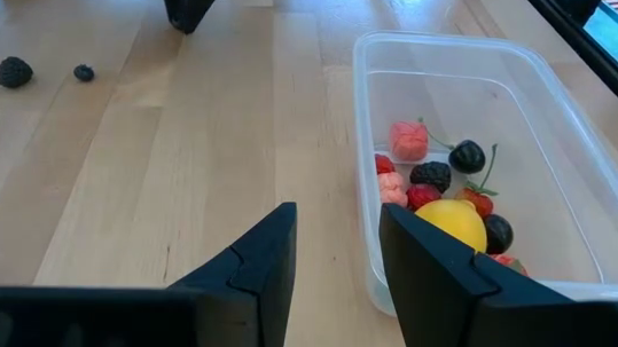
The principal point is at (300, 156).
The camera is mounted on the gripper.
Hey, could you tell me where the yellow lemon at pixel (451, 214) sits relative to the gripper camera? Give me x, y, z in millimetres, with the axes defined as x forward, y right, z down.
(229, 94, 37)
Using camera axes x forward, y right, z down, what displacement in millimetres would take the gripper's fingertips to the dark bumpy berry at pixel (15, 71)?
(216, -263, -94)
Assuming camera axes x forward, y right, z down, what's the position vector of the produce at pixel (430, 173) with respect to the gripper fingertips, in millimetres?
(162, 86, -6)
